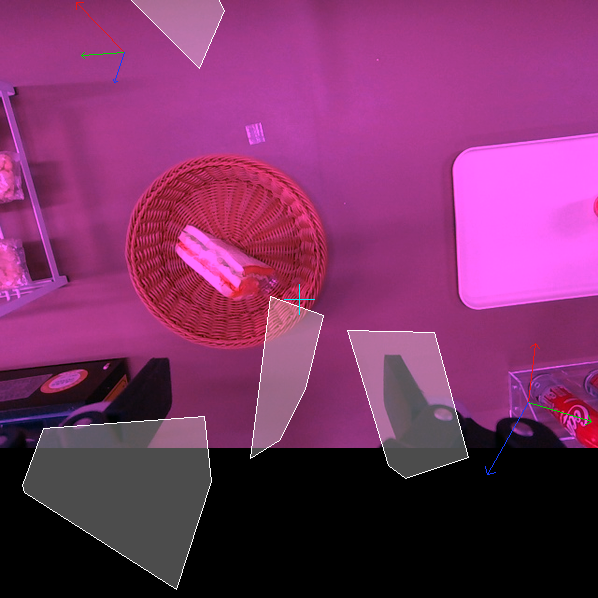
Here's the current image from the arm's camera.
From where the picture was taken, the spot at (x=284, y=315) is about 563 mm away.
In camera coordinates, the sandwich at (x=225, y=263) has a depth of 486 mm.
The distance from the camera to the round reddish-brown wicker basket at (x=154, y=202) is 528 mm.
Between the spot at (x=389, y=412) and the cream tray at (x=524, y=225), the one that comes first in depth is the spot at (x=389, y=412).
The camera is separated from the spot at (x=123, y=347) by 613 mm.
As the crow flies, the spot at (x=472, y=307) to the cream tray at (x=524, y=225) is 158 mm.
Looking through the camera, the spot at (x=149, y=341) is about 611 mm away.
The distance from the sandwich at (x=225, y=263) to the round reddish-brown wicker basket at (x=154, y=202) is 148 mm.
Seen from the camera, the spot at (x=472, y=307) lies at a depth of 604 mm.
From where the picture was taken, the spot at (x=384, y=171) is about 572 mm away.
